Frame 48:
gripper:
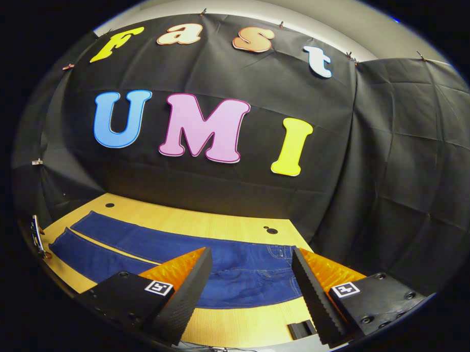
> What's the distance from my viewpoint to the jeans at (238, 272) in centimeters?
40.9 cm.
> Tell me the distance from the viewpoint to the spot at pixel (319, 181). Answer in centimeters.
81.8 cm.
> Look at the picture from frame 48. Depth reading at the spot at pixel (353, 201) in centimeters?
74.9 cm.
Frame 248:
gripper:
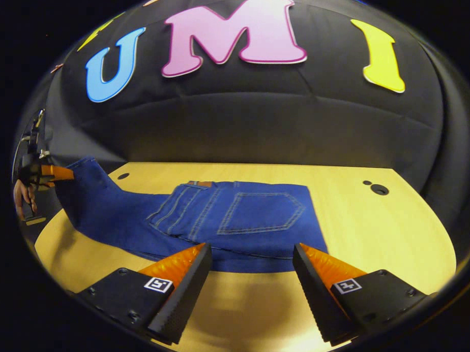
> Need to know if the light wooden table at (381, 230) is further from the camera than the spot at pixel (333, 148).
No.
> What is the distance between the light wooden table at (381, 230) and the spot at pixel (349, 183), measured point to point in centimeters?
17.5 cm.
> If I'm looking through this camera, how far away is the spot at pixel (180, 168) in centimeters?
53.6 cm.
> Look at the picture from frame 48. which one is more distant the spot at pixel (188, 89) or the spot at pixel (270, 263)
The spot at pixel (188, 89).
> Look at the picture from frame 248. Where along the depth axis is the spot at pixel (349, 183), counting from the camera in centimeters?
34.0 cm.
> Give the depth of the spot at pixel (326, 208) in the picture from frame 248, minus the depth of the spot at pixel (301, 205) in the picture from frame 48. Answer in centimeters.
-57.1 cm.
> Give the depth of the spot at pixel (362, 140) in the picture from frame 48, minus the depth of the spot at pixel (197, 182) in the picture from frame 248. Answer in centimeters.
31.1 cm.
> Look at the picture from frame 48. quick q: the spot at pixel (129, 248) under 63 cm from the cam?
Yes.
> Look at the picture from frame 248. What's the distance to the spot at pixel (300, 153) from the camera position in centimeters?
43.5 cm.
